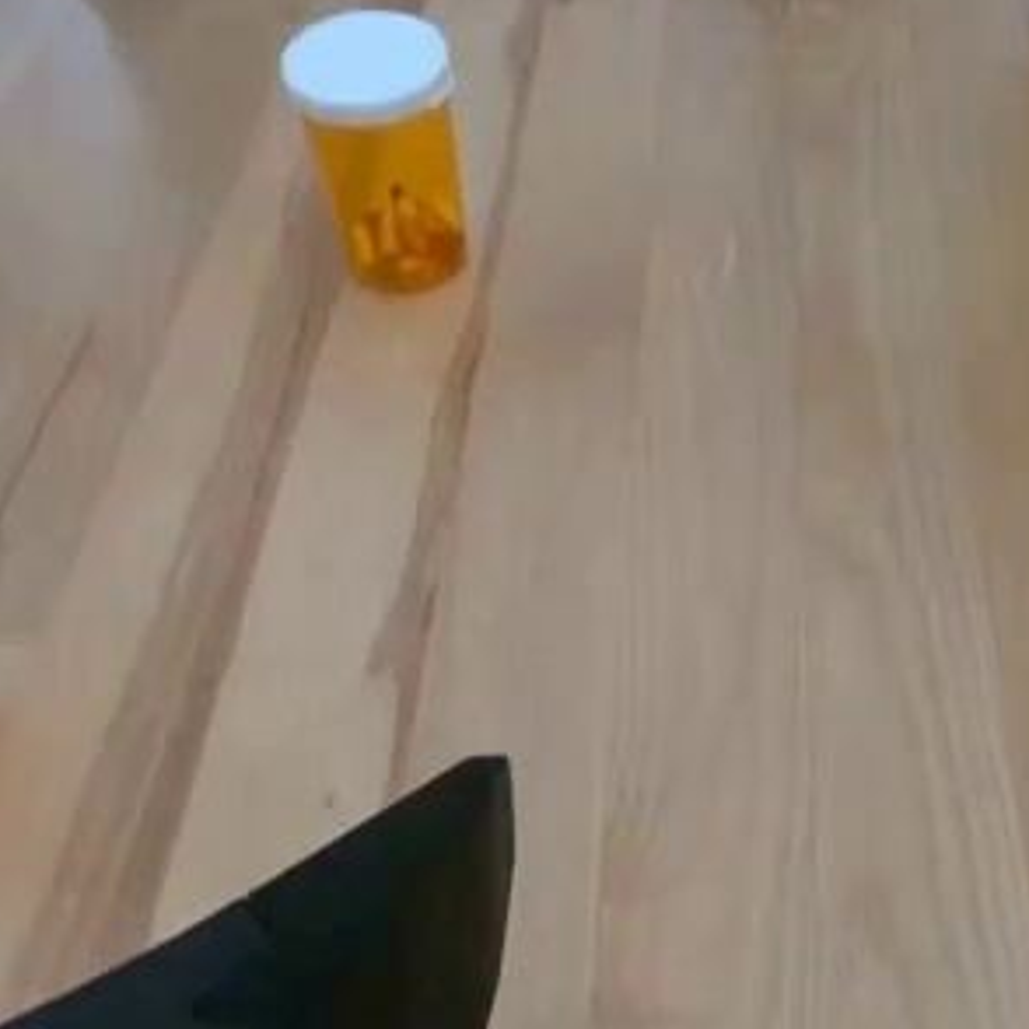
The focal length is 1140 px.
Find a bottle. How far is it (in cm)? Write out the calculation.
Pixel: (369, 57)
Edge pixels: (317, 164), (454, 136)
Size in pixels = √((454 - 317)² + (164 - 136)²) = 140 px
Actual size ≈ 3.8 cm
Depth = focal length · actual size / size in pixels = 1140 · 3.8 / 140 = 30.9 cm
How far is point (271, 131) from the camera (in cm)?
39.2
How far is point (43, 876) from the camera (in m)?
0.244
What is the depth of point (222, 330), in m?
0.337
